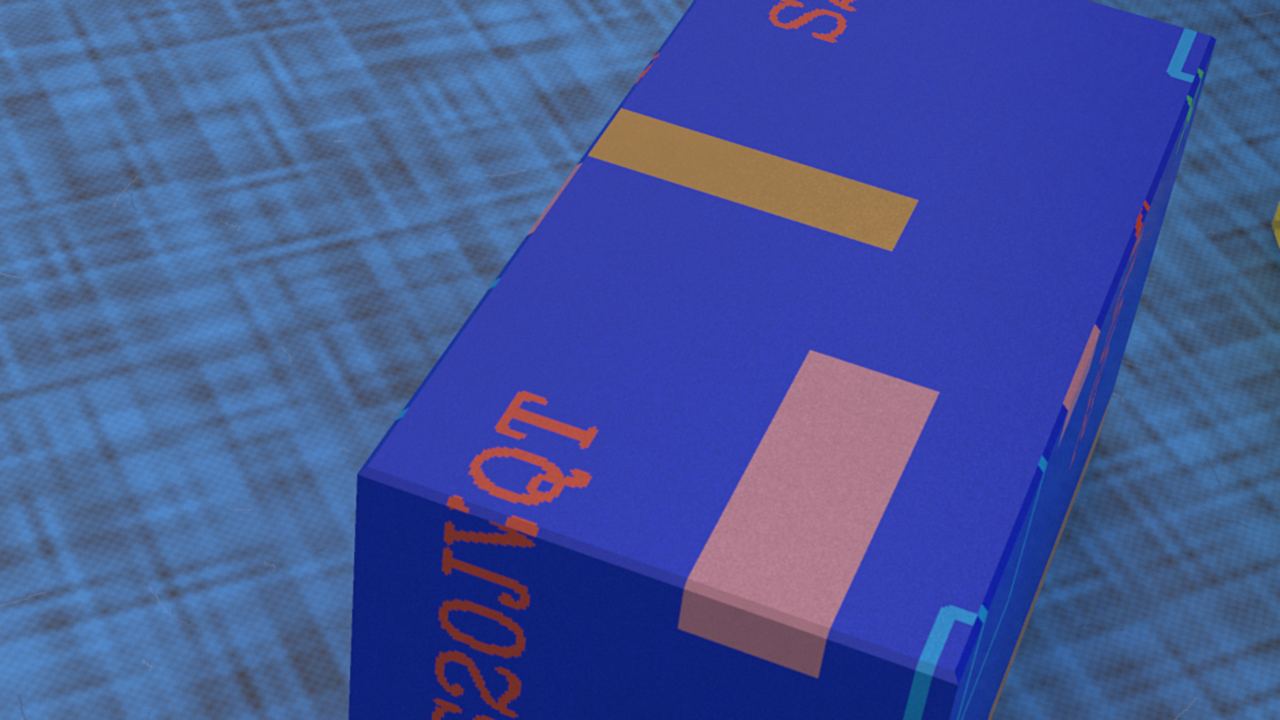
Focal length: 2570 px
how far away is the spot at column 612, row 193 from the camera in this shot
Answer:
around 310 mm
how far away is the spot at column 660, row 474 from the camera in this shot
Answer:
around 274 mm
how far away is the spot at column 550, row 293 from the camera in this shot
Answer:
around 295 mm
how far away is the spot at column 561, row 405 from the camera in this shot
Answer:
around 281 mm
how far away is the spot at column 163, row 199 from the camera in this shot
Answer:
around 419 mm
